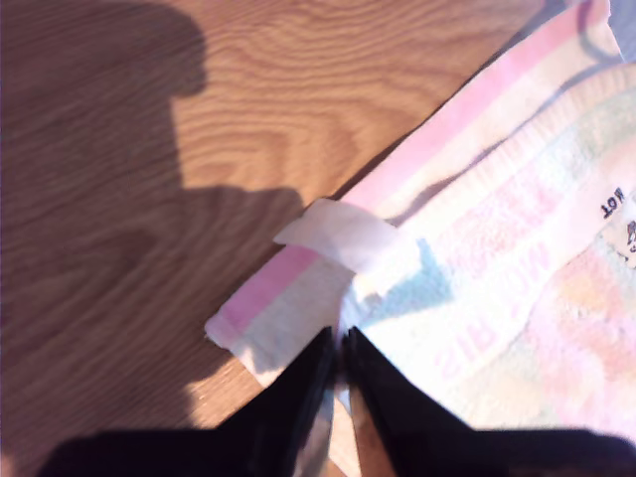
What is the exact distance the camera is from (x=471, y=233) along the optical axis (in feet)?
0.64

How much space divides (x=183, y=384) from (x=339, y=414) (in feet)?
0.20

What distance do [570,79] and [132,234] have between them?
21.0 centimetres

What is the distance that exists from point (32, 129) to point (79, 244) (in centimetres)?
4.1

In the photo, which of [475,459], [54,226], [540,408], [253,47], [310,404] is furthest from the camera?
[540,408]

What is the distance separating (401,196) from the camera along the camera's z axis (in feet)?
0.62

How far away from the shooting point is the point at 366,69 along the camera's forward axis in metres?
0.19

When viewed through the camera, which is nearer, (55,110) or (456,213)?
(55,110)

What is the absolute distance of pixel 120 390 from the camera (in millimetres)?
158

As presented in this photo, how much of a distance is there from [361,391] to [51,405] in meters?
0.11

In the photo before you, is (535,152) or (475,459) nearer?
(475,459)

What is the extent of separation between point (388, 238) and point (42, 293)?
0.12m

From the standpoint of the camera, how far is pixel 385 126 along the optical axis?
0.19 meters

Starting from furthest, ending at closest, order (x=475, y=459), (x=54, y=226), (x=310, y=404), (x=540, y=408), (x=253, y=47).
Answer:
(x=540, y=408) → (x=253, y=47) → (x=54, y=226) → (x=310, y=404) → (x=475, y=459)

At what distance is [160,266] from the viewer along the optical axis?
16.3cm

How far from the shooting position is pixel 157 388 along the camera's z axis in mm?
162

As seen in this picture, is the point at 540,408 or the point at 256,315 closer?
the point at 256,315

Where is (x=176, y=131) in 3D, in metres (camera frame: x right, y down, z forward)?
(-0.054, -0.041, 0.164)

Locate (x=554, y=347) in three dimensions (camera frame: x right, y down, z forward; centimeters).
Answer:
(10.6, 4.8, 20.9)

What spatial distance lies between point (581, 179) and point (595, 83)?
0.05m

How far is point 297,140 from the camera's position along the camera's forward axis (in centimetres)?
17.9

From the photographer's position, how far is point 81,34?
154mm

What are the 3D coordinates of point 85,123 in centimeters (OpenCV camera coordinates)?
(-8.2, -4.1, 15.5)
